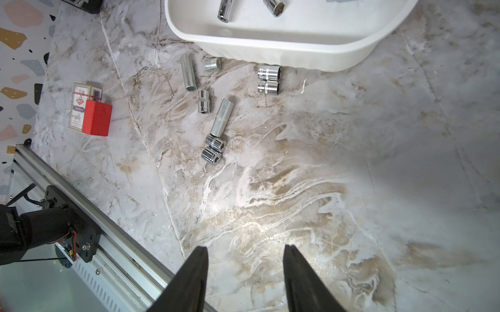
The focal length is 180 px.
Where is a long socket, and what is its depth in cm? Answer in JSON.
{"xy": [226, 106], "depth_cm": 23.5}
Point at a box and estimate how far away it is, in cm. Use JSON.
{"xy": [98, 111], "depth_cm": 32.4}
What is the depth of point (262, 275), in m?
0.225
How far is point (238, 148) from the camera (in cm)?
24.2
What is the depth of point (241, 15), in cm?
24.1
